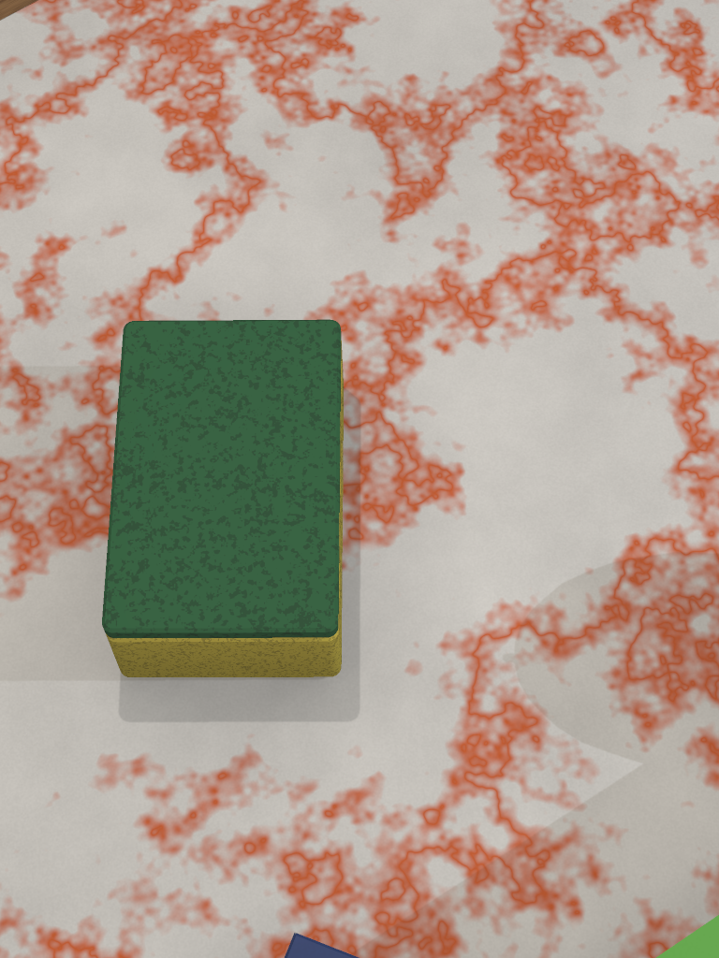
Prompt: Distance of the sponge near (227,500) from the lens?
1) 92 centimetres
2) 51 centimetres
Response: 2)

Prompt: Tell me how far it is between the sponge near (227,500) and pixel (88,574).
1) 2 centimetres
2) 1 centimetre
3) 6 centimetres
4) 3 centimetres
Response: 3)

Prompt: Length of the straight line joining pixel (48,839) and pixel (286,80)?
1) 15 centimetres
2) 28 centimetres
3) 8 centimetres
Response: 2)

